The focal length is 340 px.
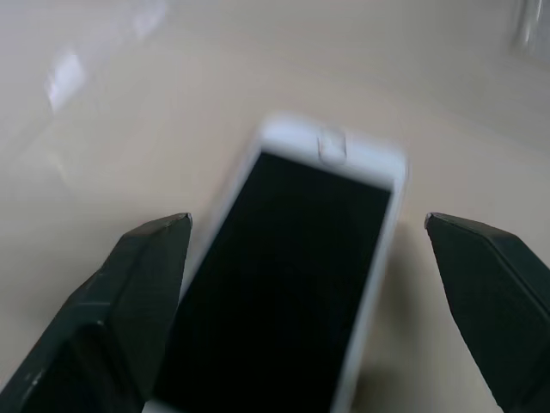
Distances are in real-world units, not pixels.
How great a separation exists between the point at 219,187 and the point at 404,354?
0.253 feet

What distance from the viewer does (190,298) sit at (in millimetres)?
99

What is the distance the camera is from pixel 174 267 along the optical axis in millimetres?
84

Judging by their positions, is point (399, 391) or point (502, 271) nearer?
point (502, 271)

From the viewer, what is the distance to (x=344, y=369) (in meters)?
0.090

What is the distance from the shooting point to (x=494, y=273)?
0.067m

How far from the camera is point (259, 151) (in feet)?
0.409

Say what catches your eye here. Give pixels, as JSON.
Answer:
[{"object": "white smartphone", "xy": [292, 283]}]

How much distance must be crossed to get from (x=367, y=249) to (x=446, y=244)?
0.97 inches

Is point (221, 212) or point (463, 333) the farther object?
point (221, 212)

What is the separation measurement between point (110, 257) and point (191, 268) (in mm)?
39

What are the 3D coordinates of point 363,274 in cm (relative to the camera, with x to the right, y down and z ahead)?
(2.7, 2.1, 10.2)

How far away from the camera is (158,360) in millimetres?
73

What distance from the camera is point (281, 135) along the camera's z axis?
0.416ft

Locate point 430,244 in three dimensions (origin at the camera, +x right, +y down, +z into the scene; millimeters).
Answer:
(50, 12, 110)

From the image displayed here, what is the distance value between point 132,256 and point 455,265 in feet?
0.244

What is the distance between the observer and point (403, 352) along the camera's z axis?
94 millimetres
